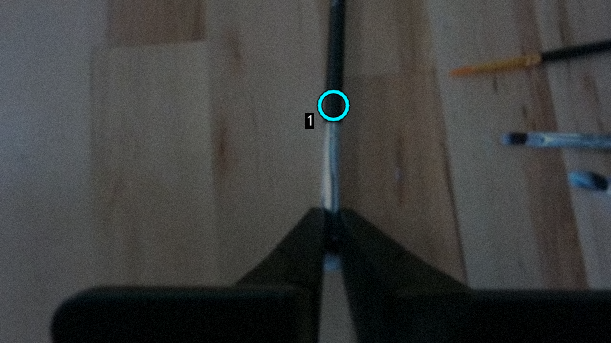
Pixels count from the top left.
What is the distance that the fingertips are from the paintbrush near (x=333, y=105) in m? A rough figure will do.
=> 0.04m
